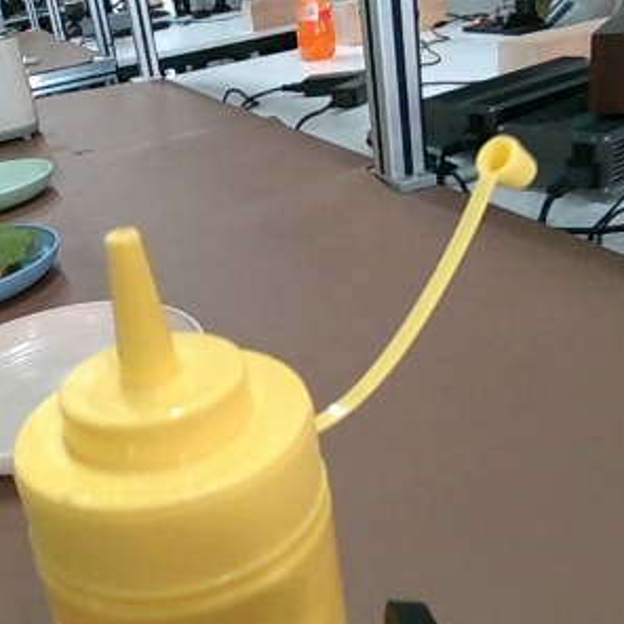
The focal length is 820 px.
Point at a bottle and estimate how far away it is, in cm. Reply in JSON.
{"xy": [169, 475], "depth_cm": 14.0}
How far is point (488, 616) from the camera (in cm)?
30.9
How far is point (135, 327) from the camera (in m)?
0.148
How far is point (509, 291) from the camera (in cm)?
56.0
